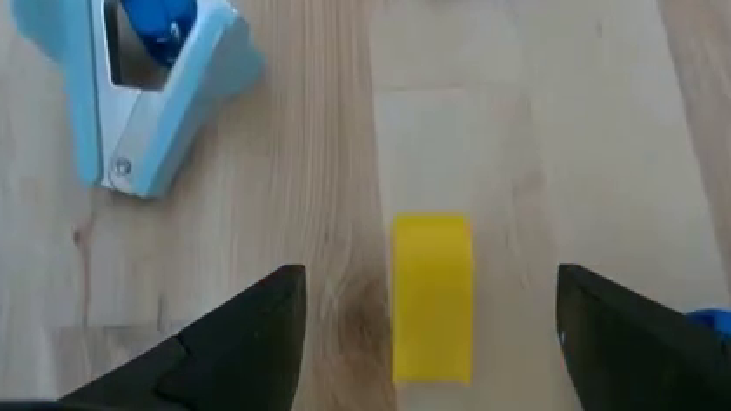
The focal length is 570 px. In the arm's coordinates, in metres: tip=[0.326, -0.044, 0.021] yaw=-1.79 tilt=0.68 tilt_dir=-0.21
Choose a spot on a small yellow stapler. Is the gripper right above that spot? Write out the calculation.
Small yellow stapler: pixel (432, 298)
Spot straight below the gripper: (431, 298)
Offset right in the picture ~ 0.001 m
Offset up in the picture ~ 0.000 m
Picture right, in the arm's axes = (cos(yaw), sin(yaw)) = (cos(-1.79), sin(-1.79)) = (-0.217, -0.976)
Picture up, in the arm's axes = (-sin(yaw), cos(yaw)) = (0.976, -0.217)
Move = offset right * picture right + offset up * picture up = 0.001 * (-0.217, -0.976) + 0.000 * (0.976, -0.217) = (0.000, -0.001) m
Goal = tip + move = (0.326, -0.044) + (0.000, -0.001) = (0.326, -0.045) m
Length of the move = sqrt(0.000**2 + (-0.001)**2) = 0.001 m
Lined up (within 0.02 m)? 0.001 < 0.02, so yes
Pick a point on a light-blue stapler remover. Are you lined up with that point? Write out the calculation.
Light-blue stapler remover: pixel (145, 65)
Spot straight below the gripper: (431, 298)
Offset right in the picture ~ -0.077 m
Offset up in the picture ~ 0.067 m
Picture right, in the arm's axes = (cos(yaw), sin(yaw)) = (cos(-1.79), sin(-1.79)) = (-0.217, -0.976)
Picture up, in the arm's axes = (-sin(yaw), cos(yaw)) = (0.976, -0.217)
Move = offset right * picture right + offset up * picture up = -0.077 * (-0.217, -0.976) + 0.067 * (0.976, -0.217) = (0.082, 0.061) m
Goal = tip + move = (0.326, -0.044) + (0.082, 0.061) = (0.408, 0.017) m
Length of the move = sqrt(0.082**2 + 0.061**2) = 0.102 m
Lined up (within 0.02 m)? 0.102 >= 0.02, so no
